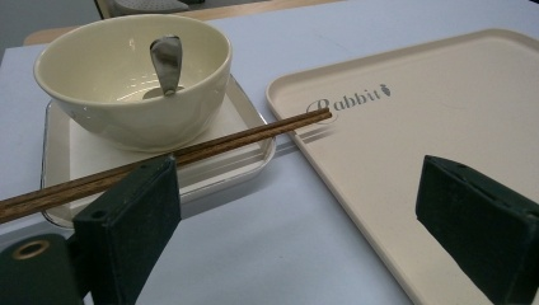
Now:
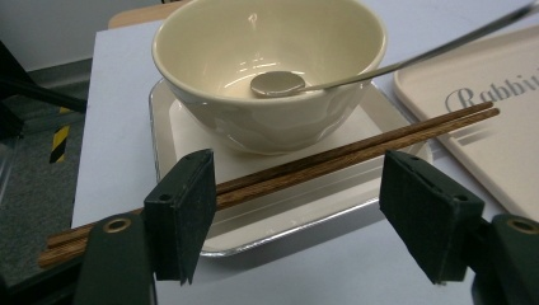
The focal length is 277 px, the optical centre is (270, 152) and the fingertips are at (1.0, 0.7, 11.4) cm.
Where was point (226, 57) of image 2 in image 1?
[114, 76]
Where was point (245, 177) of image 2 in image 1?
[119, 168]
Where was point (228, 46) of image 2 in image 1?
[116, 66]
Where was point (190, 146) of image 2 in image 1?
[83, 149]
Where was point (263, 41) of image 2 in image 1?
[144, 61]
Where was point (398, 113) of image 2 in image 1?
[259, 117]
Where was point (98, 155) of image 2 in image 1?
out of view
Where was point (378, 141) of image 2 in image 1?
[233, 138]
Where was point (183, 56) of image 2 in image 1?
[71, 75]
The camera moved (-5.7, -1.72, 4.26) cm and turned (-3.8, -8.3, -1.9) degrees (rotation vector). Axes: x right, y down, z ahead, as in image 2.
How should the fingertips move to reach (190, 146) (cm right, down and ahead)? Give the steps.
Same point in image 1: (83, 149)
Lens distortion: small
Without the rotation = (83, 149) rotated by (3.8, 8.3, 1.9) degrees = (137, 126)
Shift in x = 137 - 190 = -53 px
Pixels from centre = 137 - 270 = -133 px
Depth = (focal length · move right - pixels from centre · move ahead) / shift = (277 · (-5.7) - (-133) · 4.26) / (-53) = (-1578.9 - (-566.58)) / (-53) = -1012.32 / (-53) = 19.1 cm
Right of the camera = (x - centre x) · depth / focal length = (190 - 270) · 19.1 / 277 = -5.5 cm
Down from the camera = (y - centre y) · depth / focal length = (146 - 152) · 19.1 / 277 = -0.4 cm
From the fingertips = (right, down, depth) - fingertips = (-5.5, -0.4, 19.1) - (1.0, 0.7, 11.4) = (-6.5, -1.1, 7.7) cm
Between the fingers? no
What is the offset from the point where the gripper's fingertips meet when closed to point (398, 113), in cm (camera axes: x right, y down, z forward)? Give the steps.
Same point in image 1: (259, 117)
Lens distortion: small
Without the rotation = (259, 117) rotated by (3.8, 8.3, 1.9) degrees = (301, 98)
Shift in x = 301 - 398 = -97 px
Pixels from centre = 301 - 270 = 31 px
Depth = (focal length · move right - pixels from centre · move ahead) / shift = (277 · (-5.7) - 31 · 4.26) / (-97) = (-1578.9 - 132.06) / (-97) = -1710.96 / (-97) = 17.6 cm
Right of the camera = (x - centre x) · depth / focal length = (398 - 270) · 17.6 / 277 = 8.1 cm
Down from the camera = (y - centre y) · depth / focal length = (113 - 152) · 17.6 / 277 = -2.5 cm
From the fingertips = (right, down, depth) - fingertips = (8.1, -2.5, 17.6) - (1.0, 0.7, 11.4) = (7.1, -3.2, 6.2) cm
Between the fingers? no
